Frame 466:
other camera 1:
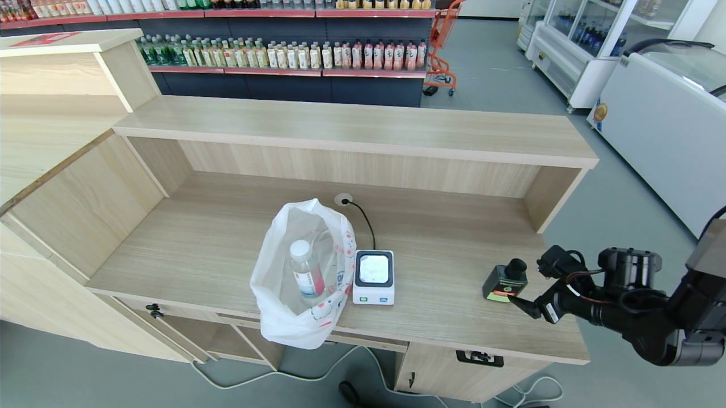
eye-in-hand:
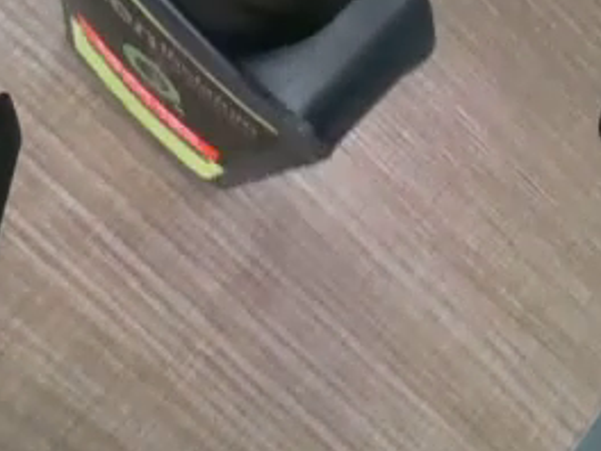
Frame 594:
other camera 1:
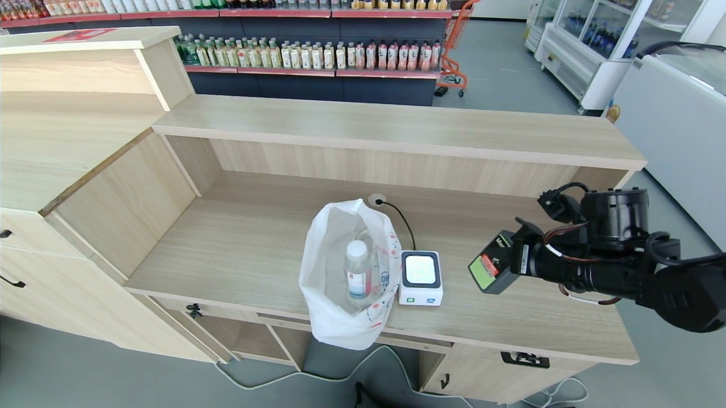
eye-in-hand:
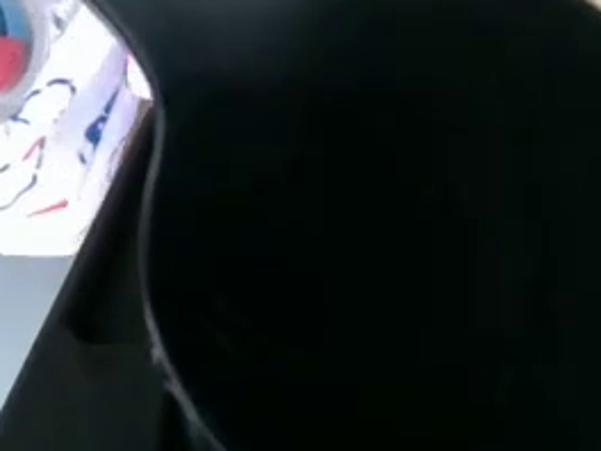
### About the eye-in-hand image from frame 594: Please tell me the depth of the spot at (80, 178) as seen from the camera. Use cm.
35.4 centimetres

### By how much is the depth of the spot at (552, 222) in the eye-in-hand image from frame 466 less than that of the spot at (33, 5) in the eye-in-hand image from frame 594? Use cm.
11.8 centimetres

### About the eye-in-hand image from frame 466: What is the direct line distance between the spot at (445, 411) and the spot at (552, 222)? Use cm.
6.8 centimetres

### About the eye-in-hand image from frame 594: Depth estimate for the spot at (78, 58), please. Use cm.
29.5 centimetres

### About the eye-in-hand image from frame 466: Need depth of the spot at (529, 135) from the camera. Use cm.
24.2 centimetres

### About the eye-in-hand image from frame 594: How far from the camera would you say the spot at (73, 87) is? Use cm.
30.4 centimetres

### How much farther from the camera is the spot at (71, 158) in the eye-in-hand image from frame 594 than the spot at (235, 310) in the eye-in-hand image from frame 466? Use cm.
12.2 centimetres

